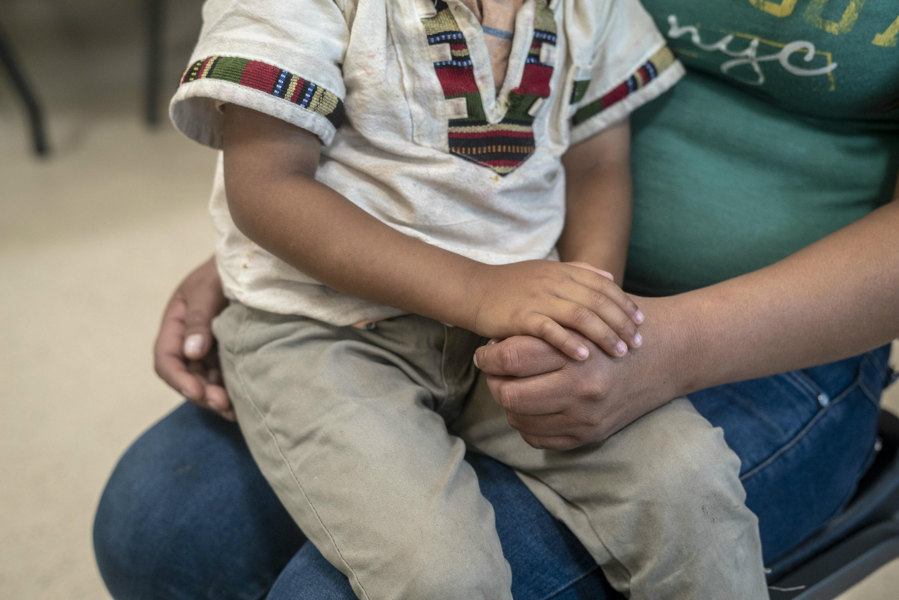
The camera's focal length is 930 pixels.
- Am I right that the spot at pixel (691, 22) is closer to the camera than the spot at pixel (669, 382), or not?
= no
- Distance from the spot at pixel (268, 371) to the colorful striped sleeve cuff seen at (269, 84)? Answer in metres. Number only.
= 0.230
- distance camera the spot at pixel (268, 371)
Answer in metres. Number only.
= 0.746
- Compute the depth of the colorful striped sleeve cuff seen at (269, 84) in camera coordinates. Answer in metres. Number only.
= 0.655
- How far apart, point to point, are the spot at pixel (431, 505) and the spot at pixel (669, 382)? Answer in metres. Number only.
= 0.198
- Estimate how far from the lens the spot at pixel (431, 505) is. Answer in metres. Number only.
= 0.654
